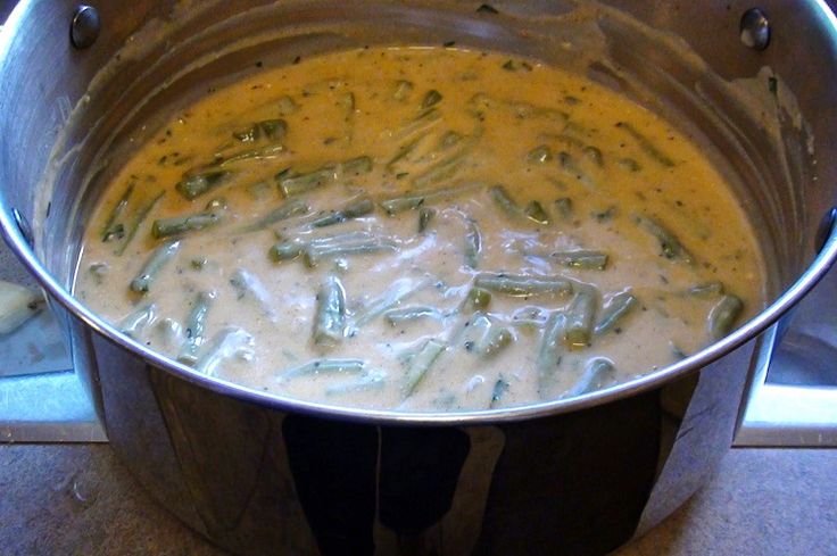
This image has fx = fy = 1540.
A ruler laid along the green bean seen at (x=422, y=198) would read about 3.7 cm.
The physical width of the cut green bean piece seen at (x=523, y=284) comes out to 0.7 cm.
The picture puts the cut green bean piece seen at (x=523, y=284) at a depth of 52.7 cm.
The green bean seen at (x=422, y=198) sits 56.5 cm from the camera.
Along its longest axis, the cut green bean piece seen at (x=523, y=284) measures 3.3 cm.
